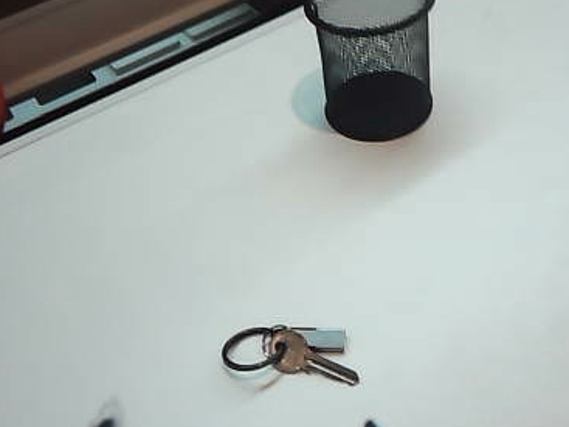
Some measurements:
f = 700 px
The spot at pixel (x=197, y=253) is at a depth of 47 centimeters.
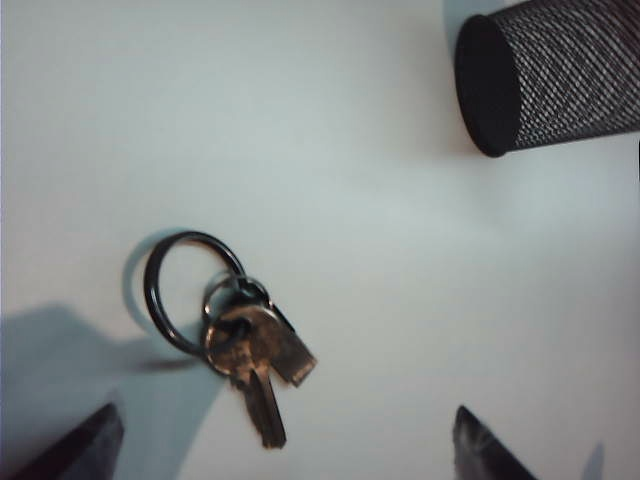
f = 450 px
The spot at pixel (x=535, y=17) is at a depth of 23 centimeters.
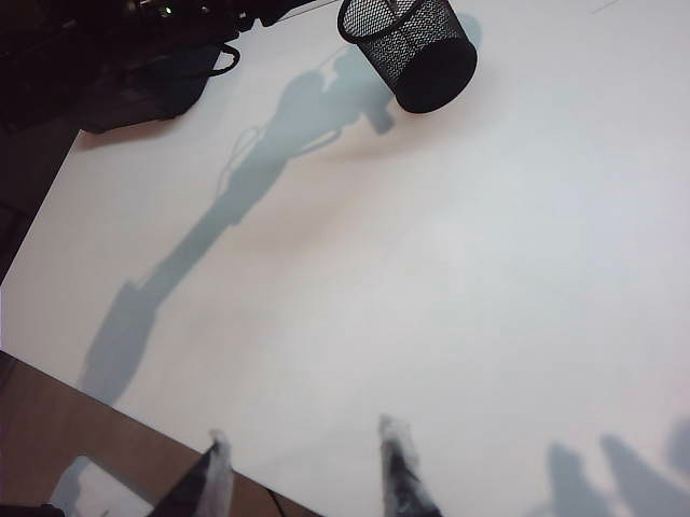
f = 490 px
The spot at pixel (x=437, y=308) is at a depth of 37 centimeters.
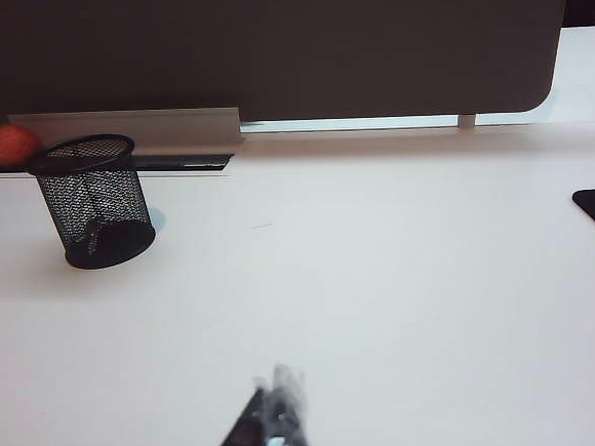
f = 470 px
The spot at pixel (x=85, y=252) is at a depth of 44 centimeters.
